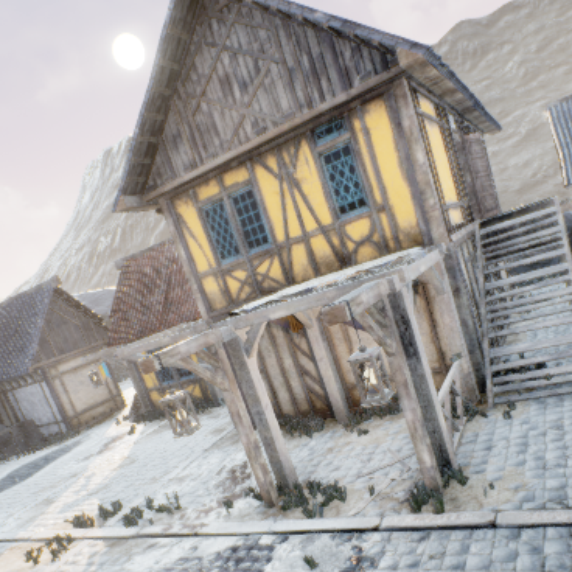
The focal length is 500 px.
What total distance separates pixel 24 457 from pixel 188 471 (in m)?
11.3

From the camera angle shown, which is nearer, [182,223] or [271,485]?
[271,485]

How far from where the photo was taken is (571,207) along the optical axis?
36.9ft

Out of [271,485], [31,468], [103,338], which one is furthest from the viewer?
[103,338]

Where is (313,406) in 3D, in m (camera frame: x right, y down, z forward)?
(0.63, 2.80, 11.17)

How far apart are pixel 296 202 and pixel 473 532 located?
7074mm

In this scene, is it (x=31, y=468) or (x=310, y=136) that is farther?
(x=31, y=468)

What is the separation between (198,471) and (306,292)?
206 inches

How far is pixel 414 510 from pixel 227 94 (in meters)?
8.38

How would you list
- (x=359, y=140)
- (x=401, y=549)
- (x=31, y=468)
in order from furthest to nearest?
(x=31, y=468), (x=359, y=140), (x=401, y=549)

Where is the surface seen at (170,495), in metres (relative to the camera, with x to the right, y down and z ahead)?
(-2.34, 4.22, 9.55)

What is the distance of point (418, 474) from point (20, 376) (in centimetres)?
1823

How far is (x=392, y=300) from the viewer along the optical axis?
6629mm

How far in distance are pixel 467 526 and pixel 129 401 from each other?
2054 cm

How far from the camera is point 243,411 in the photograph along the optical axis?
297 inches

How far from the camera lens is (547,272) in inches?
393

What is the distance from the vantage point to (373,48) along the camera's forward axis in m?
9.03

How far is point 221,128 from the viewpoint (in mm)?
10658

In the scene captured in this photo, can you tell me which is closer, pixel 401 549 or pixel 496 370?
pixel 401 549

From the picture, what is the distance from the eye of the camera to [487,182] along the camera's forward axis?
14.2 meters

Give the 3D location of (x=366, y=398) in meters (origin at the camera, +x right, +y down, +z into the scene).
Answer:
(0.83, 1.18, 5.00)

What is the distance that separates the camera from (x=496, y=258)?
12.0 m

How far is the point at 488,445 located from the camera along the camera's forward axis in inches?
285
